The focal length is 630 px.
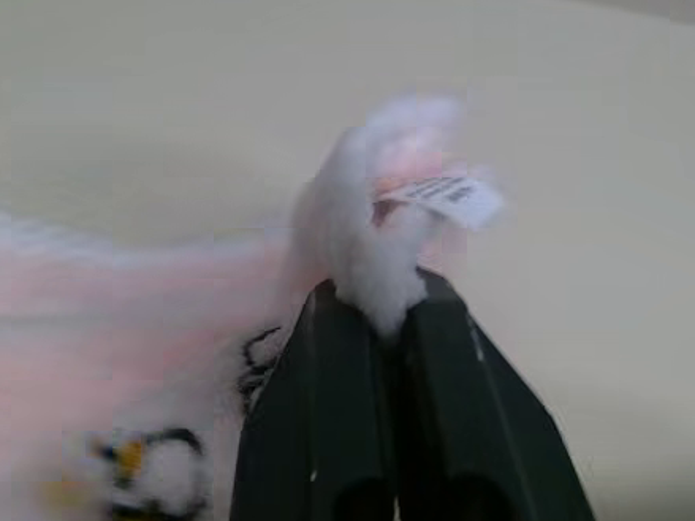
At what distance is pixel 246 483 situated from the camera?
0.061m

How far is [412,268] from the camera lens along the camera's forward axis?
0.079m

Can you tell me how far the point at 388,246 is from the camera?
0.263 ft

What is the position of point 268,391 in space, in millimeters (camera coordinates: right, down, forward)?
(-9, 14, 68)

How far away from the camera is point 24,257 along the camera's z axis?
181mm

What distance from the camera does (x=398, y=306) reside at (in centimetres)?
7.3

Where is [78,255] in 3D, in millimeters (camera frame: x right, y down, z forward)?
(-81, -1, 183)

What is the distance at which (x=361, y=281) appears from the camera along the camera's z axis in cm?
7.5

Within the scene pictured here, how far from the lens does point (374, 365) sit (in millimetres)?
68

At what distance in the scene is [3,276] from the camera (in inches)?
6.98

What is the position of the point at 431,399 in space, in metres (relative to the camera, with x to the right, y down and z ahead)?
(0.008, 0.014, 0.064)

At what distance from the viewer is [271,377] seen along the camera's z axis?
0.070m
